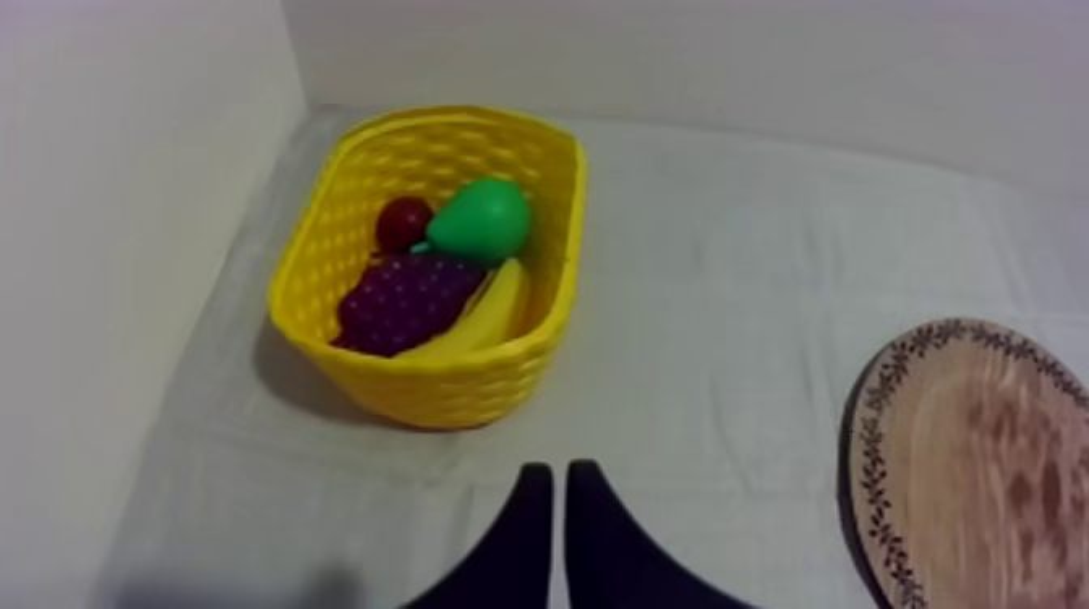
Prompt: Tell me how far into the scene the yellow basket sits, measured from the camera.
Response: ~13.7 inches

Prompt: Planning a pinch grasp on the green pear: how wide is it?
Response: ~2.7 inches

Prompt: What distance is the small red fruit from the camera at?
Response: ~18.8 inches

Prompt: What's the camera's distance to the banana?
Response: ~16.5 inches

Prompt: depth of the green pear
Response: ~17.9 inches

